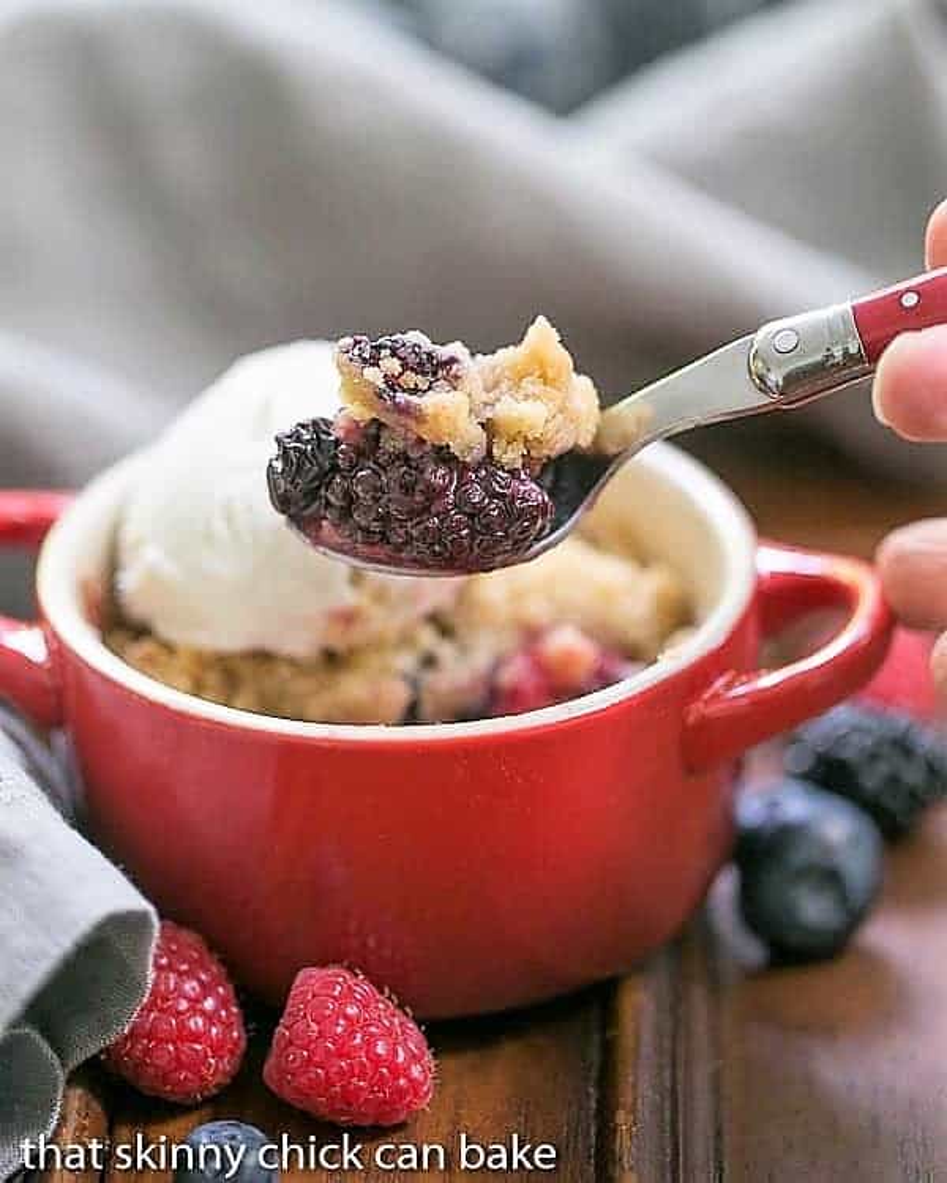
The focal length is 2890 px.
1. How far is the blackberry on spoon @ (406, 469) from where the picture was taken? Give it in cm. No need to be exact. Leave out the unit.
34
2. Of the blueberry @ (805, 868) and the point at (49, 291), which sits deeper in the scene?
point at (49, 291)
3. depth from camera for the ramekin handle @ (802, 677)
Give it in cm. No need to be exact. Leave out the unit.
36
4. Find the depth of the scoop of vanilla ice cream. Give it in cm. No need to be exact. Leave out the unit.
37
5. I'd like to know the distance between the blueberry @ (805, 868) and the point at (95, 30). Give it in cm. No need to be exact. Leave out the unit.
19
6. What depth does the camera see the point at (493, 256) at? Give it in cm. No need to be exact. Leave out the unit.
47
